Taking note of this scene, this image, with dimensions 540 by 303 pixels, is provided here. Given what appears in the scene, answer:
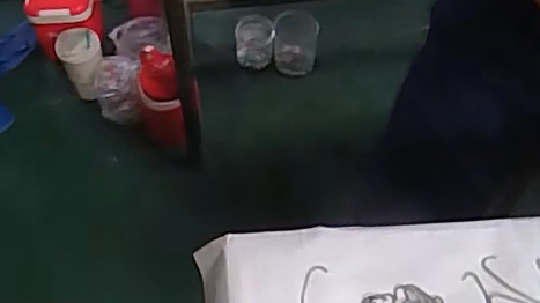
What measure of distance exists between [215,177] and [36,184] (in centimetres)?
36.3

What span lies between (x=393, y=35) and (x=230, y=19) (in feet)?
1.278

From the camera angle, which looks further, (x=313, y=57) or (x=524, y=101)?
(x=313, y=57)

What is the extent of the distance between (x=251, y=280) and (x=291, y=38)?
109.3cm

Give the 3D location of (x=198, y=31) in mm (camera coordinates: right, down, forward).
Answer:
(-178, -297, 1588)

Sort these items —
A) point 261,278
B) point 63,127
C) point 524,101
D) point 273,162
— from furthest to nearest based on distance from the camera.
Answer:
point 63,127, point 273,162, point 524,101, point 261,278

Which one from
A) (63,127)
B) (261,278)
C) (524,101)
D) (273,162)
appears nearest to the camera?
(261,278)

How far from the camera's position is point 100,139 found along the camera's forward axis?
1448 mm

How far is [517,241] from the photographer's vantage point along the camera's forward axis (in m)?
0.520

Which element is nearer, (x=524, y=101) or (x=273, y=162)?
(x=524, y=101)

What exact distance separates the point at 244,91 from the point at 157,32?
0.262 meters

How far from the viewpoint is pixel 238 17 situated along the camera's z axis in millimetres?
1548

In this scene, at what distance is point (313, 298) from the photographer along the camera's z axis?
0.491 metres

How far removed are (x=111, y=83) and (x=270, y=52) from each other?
399 mm

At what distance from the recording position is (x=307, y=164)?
3.882ft

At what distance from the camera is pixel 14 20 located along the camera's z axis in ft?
5.122

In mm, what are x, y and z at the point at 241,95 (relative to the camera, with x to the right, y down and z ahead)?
(-72, -139, 1589)

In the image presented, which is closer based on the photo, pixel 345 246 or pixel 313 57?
pixel 345 246

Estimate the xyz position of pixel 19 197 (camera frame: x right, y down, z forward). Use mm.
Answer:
(-502, 91, 1288)

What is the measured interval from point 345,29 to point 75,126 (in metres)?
0.672

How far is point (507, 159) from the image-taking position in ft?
2.527

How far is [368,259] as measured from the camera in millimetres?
508

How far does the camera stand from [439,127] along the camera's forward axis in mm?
787
